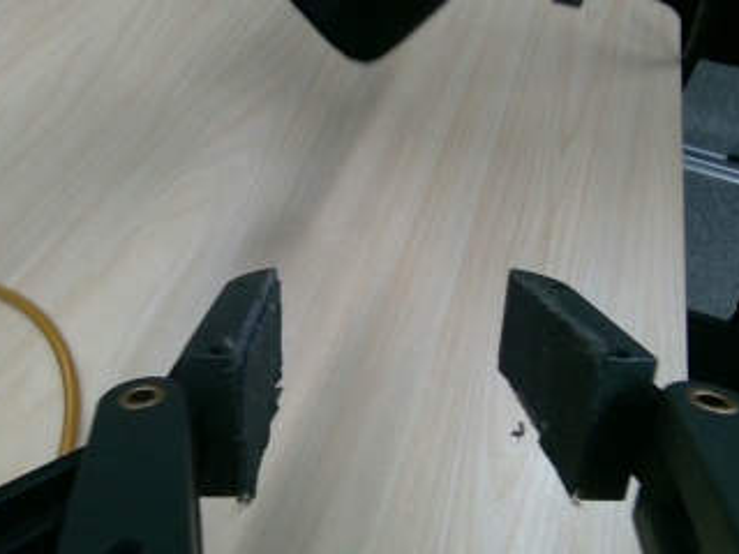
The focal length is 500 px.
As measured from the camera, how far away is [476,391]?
0.209 m

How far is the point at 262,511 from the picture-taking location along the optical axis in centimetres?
17.7

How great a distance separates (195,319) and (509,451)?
5.52 inches

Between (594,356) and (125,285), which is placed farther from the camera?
(125,285)

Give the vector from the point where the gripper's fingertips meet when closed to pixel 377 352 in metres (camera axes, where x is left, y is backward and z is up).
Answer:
(0.002, -0.101, -0.025)

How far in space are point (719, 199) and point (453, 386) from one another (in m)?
1.350

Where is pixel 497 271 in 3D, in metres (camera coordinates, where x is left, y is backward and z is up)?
(-0.061, -0.243, 0.003)

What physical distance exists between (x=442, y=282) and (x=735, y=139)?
1544 millimetres

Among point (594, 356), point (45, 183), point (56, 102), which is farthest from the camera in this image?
point (56, 102)

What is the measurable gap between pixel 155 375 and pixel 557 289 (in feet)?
0.546

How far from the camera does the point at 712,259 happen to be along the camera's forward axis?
3.788ft

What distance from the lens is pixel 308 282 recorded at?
0.755 ft

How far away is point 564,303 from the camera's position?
0.087 metres

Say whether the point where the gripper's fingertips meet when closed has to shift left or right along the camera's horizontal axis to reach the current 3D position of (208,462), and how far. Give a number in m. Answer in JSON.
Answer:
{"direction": "left", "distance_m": 0.029}

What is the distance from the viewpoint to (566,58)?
0.346 metres

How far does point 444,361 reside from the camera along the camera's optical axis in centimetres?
21.5

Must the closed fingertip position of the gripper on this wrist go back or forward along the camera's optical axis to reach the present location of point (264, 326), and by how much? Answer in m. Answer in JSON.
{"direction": "back", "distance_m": 0.027}

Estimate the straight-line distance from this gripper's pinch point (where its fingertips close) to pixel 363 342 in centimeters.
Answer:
10.5

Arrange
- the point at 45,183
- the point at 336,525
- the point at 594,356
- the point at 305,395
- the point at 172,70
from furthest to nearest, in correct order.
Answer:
1. the point at 172,70
2. the point at 45,183
3. the point at 305,395
4. the point at 336,525
5. the point at 594,356

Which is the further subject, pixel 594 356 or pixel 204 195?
pixel 204 195

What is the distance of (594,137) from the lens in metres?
0.303

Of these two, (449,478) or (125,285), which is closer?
(449,478)

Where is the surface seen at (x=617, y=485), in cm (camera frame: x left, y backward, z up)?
(-3.7, -7.7, -3.2)

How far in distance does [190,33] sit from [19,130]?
0.127 metres

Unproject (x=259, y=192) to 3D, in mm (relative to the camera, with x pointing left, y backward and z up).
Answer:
(57, -257, 44)

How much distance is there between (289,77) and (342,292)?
0.524ft

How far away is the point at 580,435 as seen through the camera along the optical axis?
0.076 meters
